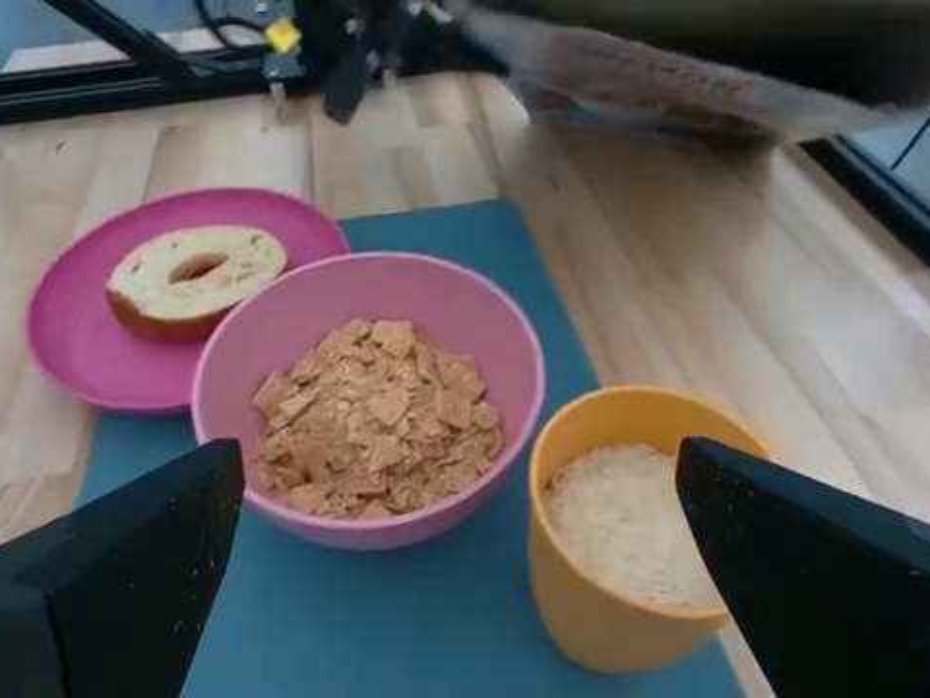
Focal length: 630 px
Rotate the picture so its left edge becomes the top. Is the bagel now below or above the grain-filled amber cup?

above

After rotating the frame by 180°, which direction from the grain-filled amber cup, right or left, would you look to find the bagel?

right

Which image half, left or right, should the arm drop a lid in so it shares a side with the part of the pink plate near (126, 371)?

left

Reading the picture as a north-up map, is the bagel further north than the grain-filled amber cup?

yes

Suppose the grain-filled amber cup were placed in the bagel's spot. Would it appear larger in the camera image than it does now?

no

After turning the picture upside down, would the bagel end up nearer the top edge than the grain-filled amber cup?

no

